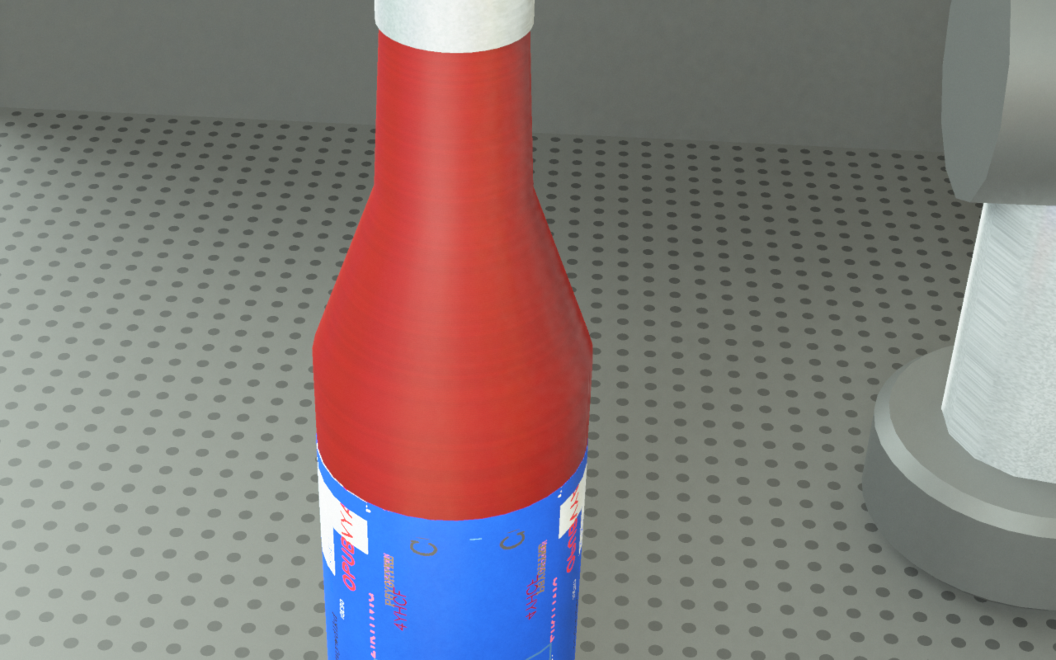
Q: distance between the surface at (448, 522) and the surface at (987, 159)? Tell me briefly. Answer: Taking depth into account, the surface at (448, 522) and the surface at (987, 159) are 17.6cm apart.
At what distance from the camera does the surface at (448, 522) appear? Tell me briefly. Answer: The distance between the lens and the surface at (448, 522) is 35.7cm.
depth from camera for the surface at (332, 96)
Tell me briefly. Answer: The camera sees the surface at (332, 96) at a depth of 73.4cm.
